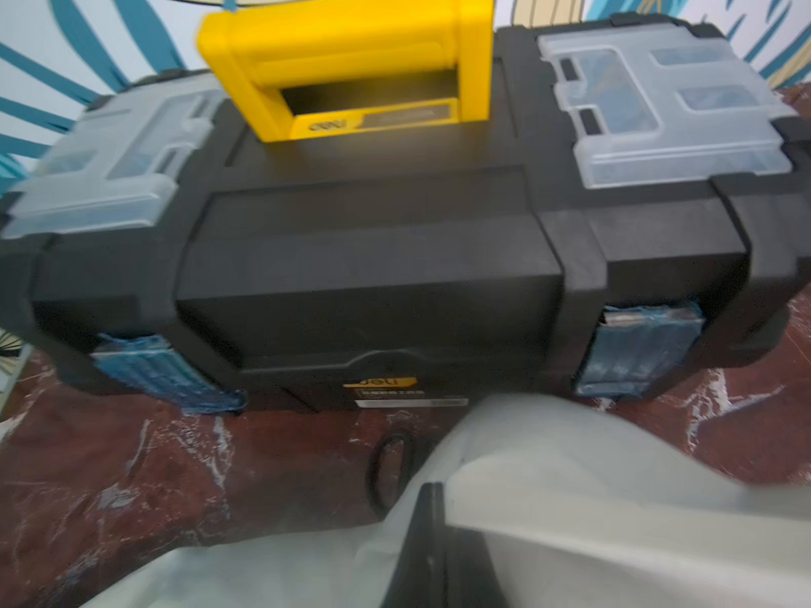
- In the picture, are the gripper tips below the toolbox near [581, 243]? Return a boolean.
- true
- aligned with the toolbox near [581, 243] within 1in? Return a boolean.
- false
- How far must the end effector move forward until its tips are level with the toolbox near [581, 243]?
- approximately 67mm
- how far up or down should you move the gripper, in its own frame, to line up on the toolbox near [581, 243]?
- 47mm up
